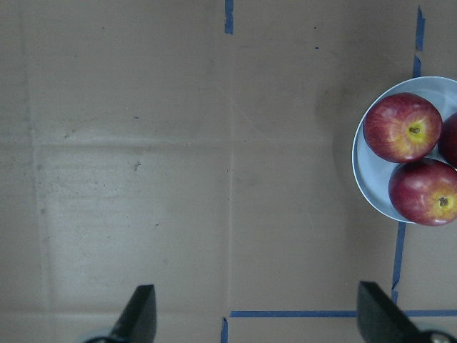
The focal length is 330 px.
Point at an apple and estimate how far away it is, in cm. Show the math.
Location: (402, 125)
Opposite edges: (368, 110), (434, 144)
Apparent size = √((434 - 368)² + (144 - 110)²) = 74 px
Actual size ≈ 7.8 cm
Depth = focal length · actual size / apparent size = 330 · 7.8 / 74 = 34.8 cm
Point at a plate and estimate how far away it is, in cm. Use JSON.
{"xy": [373, 171], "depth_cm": 42.0}
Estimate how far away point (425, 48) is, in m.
0.405
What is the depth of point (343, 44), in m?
0.403
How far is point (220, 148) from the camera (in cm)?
42.0
